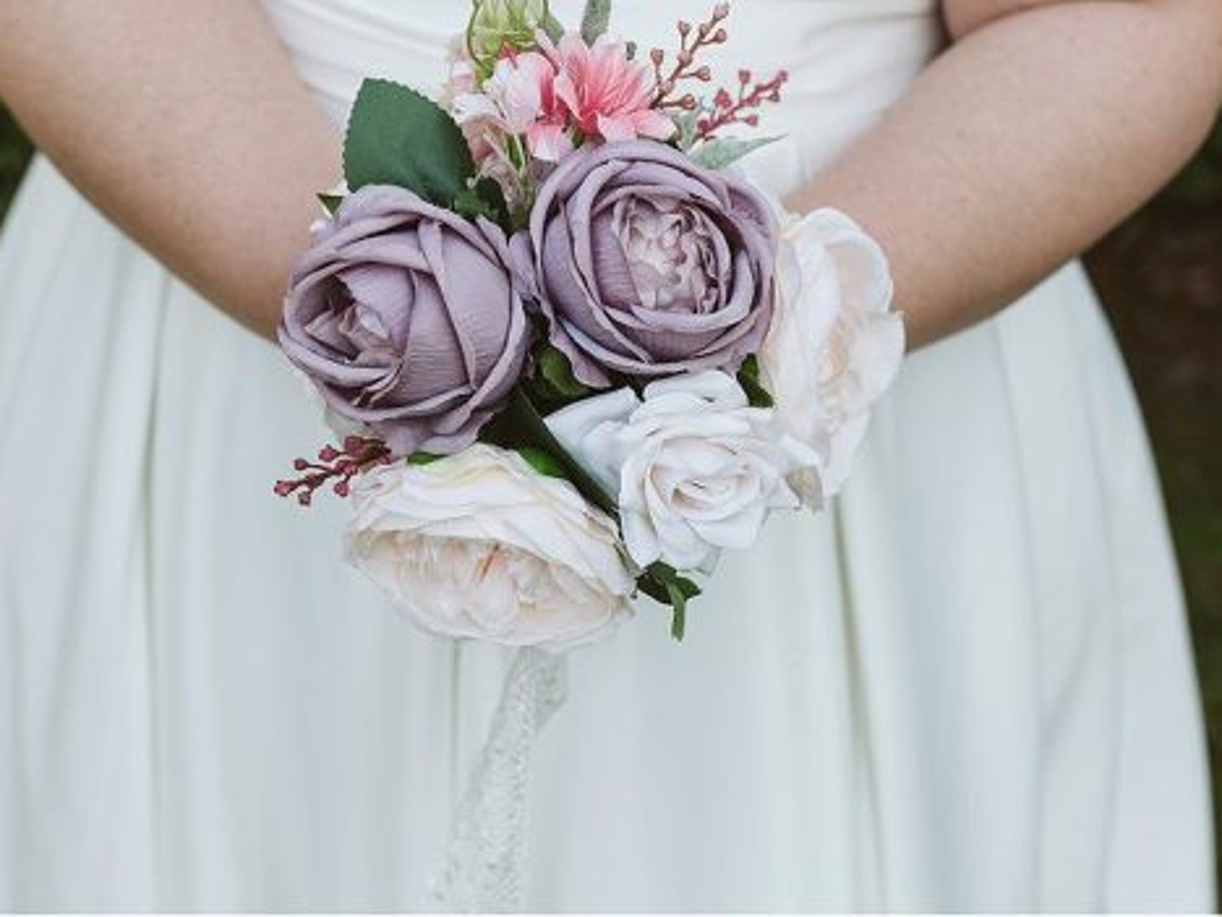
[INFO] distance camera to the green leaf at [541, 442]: 114.4 centimetres
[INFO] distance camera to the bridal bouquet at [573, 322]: 111.3 centimetres
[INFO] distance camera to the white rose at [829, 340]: 117.7 centimetres
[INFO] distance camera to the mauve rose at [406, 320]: 109.9 centimetres
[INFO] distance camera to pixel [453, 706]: 152.6 centimetres
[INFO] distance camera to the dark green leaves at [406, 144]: 115.8 centimetres
